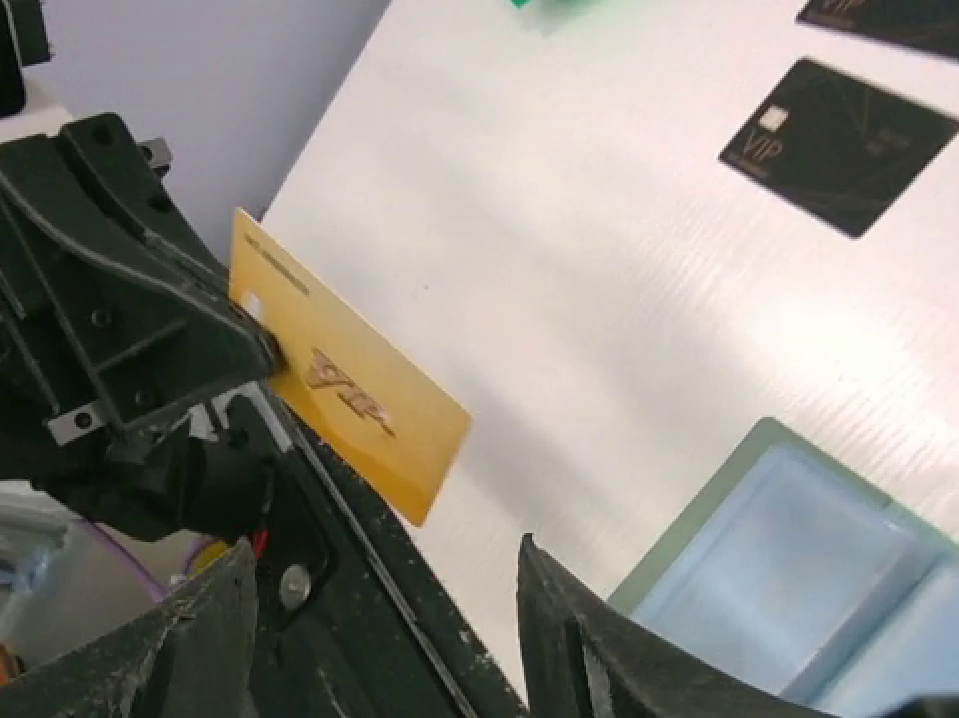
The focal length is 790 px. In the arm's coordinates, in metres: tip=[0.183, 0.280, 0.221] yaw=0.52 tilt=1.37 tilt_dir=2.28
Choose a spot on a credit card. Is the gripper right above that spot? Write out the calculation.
Credit card: pixel (943, 19)
Spot straight below the gripper: (790, 684)
Gap right in the image ~ 0.113 m
Gap up in the image ~ 0.241 m
Image right, in the arm's axes = (cos(yaw), sin(yaw)) = (cos(0.52), sin(0.52)) = (0.868, 0.497)
Image up, in the arm's axes = (-sin(yaw), cos(yaw)) = (-0.497, 0.868)
Move = gap right * image right + gap up * image up = 0.113 * (0.868, 0.497) + 0.241 * (-0.497, 0.868) = (-0.022, 0.265) m
New position = tip + move = (0.183, 0.280) + (-0.022, 0.265) = (0.161, 0.545) m
Distance to move = sqrt((-0.022)**2 + 0.265**2) = 0.266 m
Lined up (within 0.02 m)? 0.266 >= 0.02, so no
